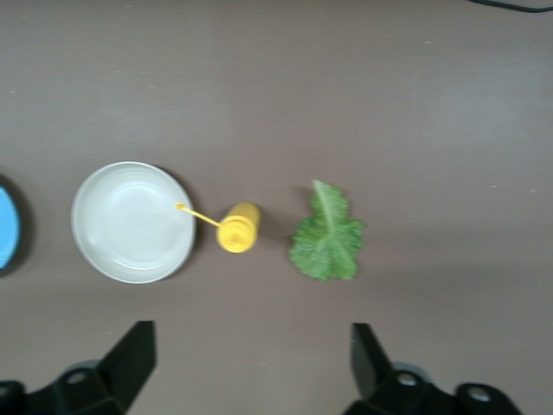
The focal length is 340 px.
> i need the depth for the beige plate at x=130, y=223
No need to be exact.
22 inches
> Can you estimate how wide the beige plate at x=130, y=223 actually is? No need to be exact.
8 inches
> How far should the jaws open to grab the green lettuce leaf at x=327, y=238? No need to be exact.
4 inches
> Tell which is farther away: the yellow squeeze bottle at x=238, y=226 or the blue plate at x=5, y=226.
the blue plate
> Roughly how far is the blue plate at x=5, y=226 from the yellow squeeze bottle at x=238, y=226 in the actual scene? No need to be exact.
17 inches
